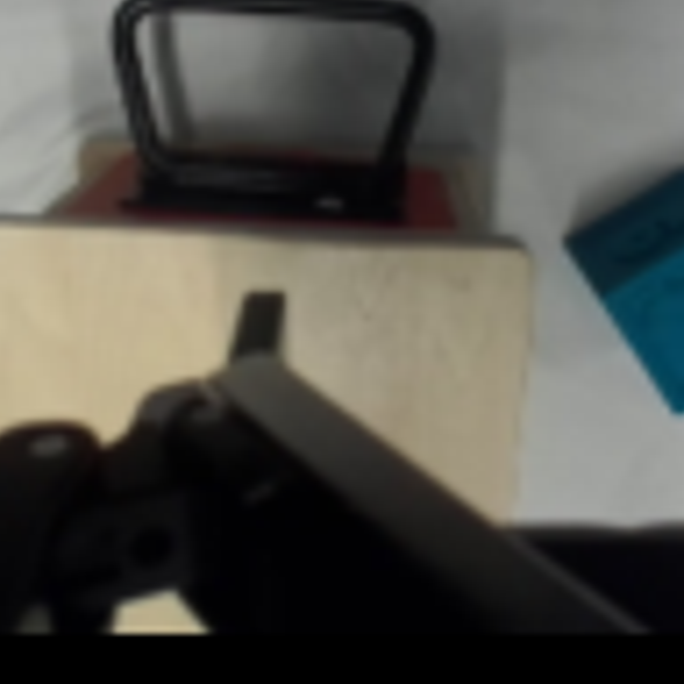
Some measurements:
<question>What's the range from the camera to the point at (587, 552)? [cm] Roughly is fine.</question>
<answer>approximately 9 cm</answer>
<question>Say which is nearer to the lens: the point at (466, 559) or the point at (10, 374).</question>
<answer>the point at (466, 559)</answer>
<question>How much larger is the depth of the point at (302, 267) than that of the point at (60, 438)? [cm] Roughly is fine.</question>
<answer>approximately 12 cm</answer>
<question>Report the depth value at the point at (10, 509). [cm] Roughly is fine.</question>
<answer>approximately 9 cm</answer>
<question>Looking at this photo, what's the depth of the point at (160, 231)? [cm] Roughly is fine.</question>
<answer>approximately 22 cm</answer>
